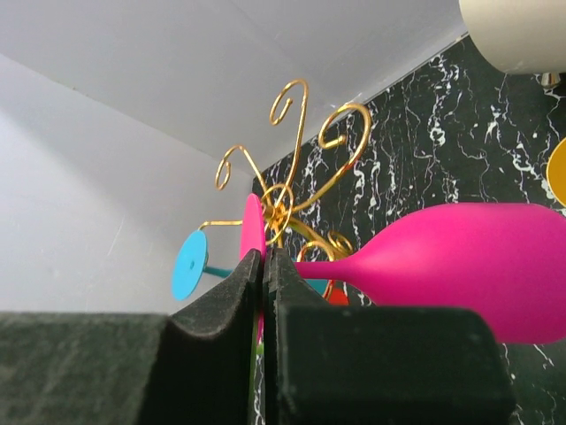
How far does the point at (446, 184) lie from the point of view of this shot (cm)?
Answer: about 54.4 cm
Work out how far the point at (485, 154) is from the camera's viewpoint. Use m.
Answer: about 0.510 m
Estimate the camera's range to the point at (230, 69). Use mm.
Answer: about 756 mm
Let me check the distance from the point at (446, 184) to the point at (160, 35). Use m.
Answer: about 0.611 m
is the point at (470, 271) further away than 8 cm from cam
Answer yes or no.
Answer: yes
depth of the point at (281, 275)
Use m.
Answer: about 0.106 m
